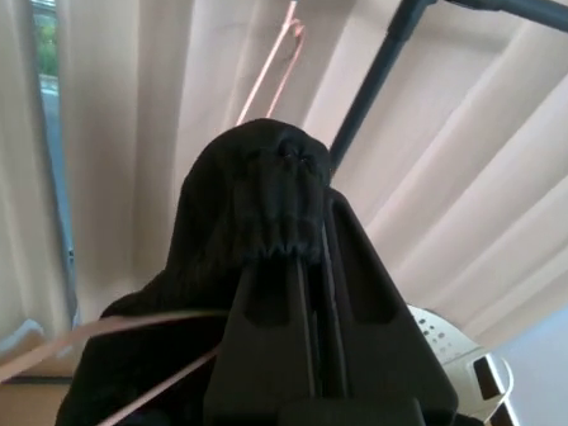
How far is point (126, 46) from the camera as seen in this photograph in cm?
57.5

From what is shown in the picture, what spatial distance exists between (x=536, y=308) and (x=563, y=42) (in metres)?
0.929

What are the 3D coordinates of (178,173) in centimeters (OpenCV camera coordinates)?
(-19.2, -7.1, 72.9)

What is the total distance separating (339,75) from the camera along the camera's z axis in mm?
591

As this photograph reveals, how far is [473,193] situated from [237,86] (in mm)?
513

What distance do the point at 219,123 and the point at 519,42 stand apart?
0.461 meters

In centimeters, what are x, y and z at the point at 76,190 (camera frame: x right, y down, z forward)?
(-38.0, -4.0, 73.0)

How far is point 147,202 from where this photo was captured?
0.800 m

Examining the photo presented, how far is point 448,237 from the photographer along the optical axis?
937mm

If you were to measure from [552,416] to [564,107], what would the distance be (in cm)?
107.4

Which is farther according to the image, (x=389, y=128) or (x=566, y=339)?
(x=566, y=339)

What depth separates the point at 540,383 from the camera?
1318 mm

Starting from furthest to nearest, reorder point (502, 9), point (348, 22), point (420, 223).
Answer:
point (420, 223)
point (348, 22)
point (502, 9)

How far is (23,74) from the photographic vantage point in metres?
0.569

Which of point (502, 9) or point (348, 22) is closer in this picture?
point (502, 9)

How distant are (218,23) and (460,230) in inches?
26.55

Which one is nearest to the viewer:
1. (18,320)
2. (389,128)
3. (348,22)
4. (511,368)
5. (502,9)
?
(502,9)

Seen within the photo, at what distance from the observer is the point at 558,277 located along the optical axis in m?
1.123

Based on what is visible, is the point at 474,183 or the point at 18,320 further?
the point at 18,320

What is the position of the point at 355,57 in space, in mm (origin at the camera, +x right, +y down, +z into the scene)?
(98, -215, 570)

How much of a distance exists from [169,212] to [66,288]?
15.08 inches

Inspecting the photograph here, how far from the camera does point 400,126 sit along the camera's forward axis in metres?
0.688

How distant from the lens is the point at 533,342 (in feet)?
4.436
